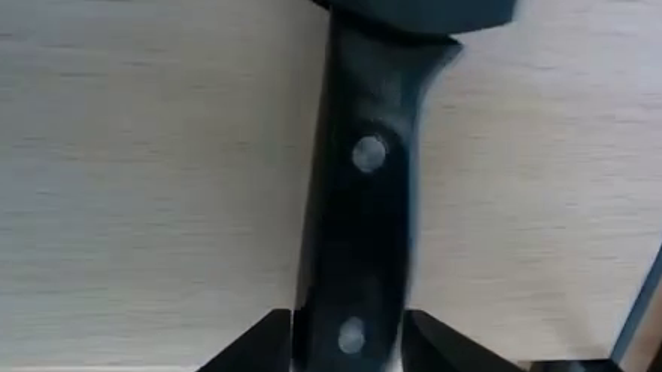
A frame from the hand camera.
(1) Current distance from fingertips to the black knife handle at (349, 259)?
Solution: About 22 mm
